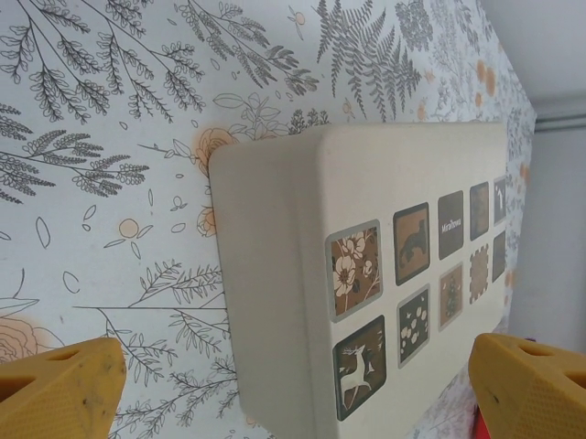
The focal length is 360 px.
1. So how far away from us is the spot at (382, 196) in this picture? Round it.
Roughly 17 centimeters
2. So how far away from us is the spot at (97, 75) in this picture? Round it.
Roughly 16 centimeters
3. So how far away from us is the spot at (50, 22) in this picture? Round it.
Roughly 15 centimeters
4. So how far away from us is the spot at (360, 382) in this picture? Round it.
Roughly 17 centimeters
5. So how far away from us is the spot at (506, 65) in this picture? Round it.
Roughly 56 centimeters
